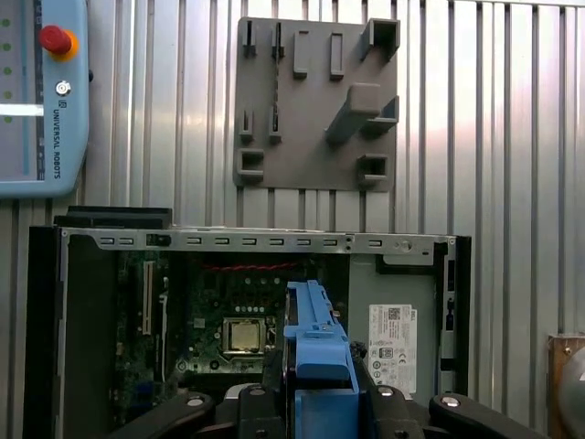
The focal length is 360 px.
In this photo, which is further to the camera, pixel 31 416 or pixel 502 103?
pixel 502 103

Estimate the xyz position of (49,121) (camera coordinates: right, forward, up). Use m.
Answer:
(-0.276, 0.410, 0.118)

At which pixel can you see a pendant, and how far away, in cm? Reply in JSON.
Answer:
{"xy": [41, 91], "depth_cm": 41.3}

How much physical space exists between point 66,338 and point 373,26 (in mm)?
460

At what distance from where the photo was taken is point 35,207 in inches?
17.54

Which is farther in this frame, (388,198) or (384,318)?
(388,198)

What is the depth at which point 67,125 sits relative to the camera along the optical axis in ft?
1.34

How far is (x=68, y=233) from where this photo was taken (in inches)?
11.33

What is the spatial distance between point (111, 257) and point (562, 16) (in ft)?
2.22

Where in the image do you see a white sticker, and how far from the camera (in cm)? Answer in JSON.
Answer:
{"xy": [393, 334], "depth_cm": 31.4}

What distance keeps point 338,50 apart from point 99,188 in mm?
347

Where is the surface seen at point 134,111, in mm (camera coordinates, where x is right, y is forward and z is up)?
(-196, 452, 143)

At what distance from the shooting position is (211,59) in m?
0.46

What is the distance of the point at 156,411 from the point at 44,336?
0.793 ft

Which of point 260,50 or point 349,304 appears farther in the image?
point 260,50

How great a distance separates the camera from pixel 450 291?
0.31 metres

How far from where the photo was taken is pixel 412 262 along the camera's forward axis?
304mm

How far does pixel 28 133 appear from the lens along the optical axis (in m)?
0.41

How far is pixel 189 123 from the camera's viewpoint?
0.46 meters
